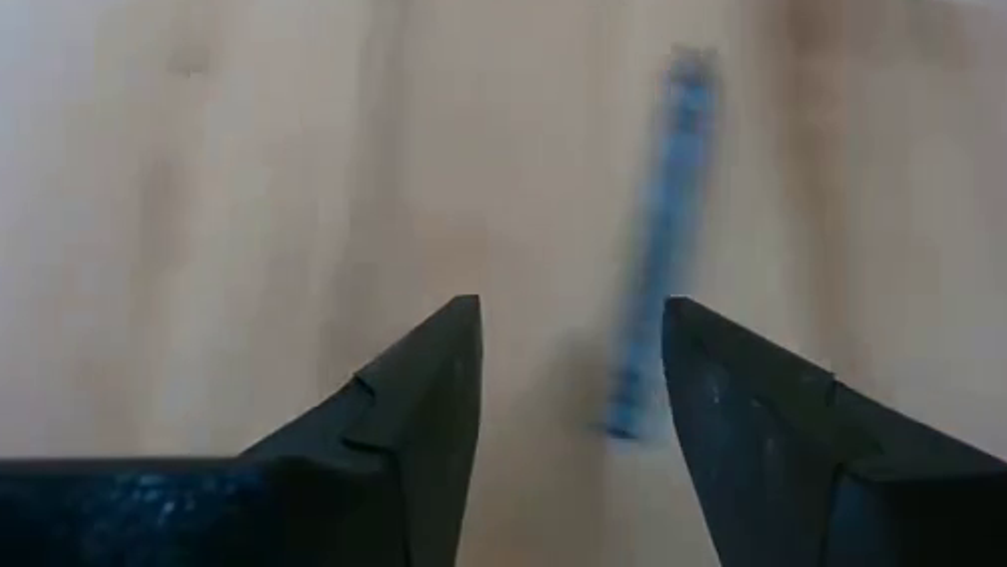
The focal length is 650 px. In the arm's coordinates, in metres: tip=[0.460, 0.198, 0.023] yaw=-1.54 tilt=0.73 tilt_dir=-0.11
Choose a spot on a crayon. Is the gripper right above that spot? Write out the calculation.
Crayon: pixel (659, 247)
Where the gripper would land: (553, 347)
Error right in the image ≈ 0.024 m
Error up in the image ≈ 0.022 m
Image right, in the arm's axes = (cos(yaw), sin(yaw)) = (cos(-1.54), sin(-1.54)) = (0.031, -1.000)
Image up, in the arm's axes = (-sin(yaw), cos(yaw)) = (1.000, 0.031)
Move = error right × image right + error up × image up = 0.024 × (0.031, -1.000) + 0.022 × (1.000, 0.031) = (0.023, -0.023) m
Goal = tip + move = (0.460, 0.198) + (0.023, -0.023) = (0.483, 0.175) m
Length of the move = √(0.023² + (-0.023)²) = 0.033 m
Lined up (within 0.02 m)? 0.033 ≥ 0.02, so no
